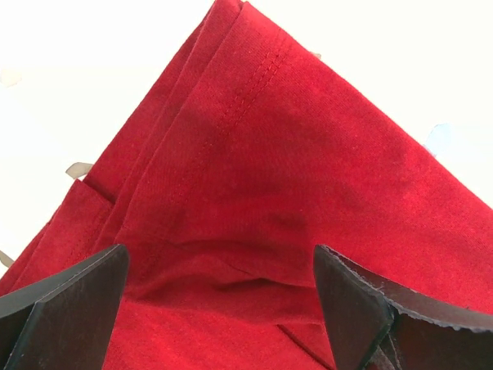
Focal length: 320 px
**Question:** what sideways move puts the gripper in line with the red cloth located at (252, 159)?
**Answer:** 1.6 cm right

**Question:** Along the gripper's forward direction, how far do the fingertips have left to the red cloth?
**Answer:** About 3.5 cm

